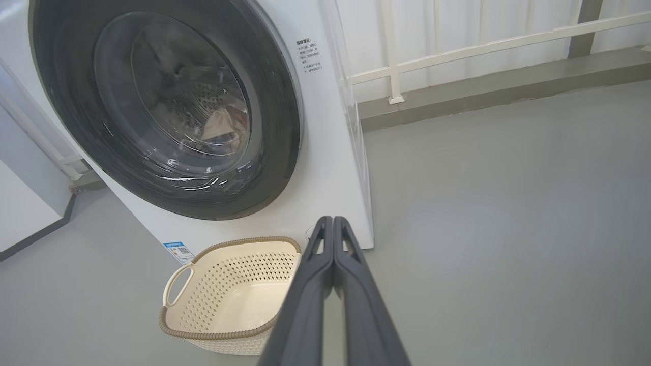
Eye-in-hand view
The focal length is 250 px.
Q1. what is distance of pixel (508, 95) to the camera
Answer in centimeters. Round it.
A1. 108 cm.

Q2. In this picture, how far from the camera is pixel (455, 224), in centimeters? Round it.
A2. 62 cm.

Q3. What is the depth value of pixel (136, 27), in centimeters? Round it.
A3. 38 cm.

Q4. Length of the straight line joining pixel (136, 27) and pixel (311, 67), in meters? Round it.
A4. 0.29 m.

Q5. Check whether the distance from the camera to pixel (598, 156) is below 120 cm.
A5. Yep.

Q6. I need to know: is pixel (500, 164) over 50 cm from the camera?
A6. Yep.

